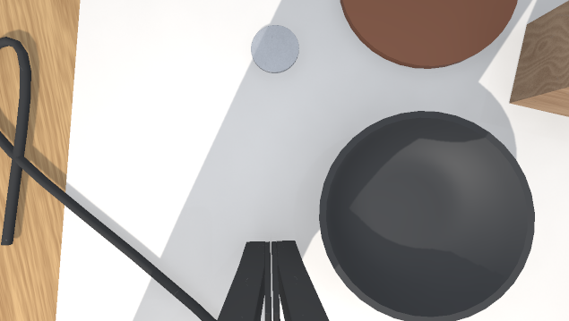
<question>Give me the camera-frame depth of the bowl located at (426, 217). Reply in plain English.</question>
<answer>Estimated at 14.0 centimeters.</answer>
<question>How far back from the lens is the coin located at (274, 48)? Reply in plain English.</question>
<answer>Maybe 14.3 centimeters.</answer>
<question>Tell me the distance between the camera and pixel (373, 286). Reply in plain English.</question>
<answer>I'd estimate 12.7 centimeters.</answer>
